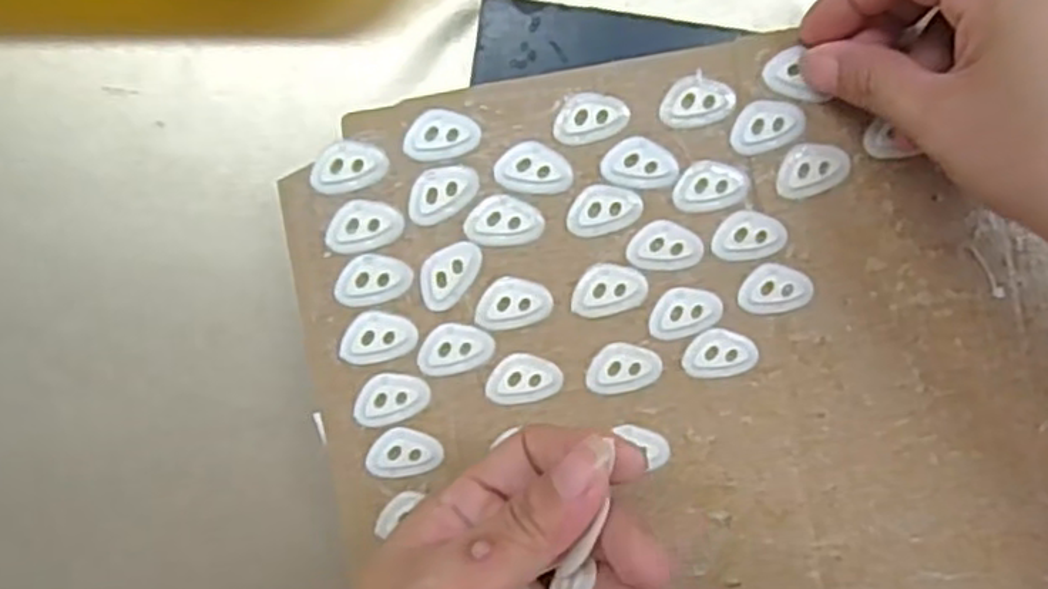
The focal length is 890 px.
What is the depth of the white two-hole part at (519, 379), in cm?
30.6
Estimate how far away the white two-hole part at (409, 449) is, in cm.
30.6
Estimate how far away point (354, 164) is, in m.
0.298
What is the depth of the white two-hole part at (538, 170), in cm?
30.2
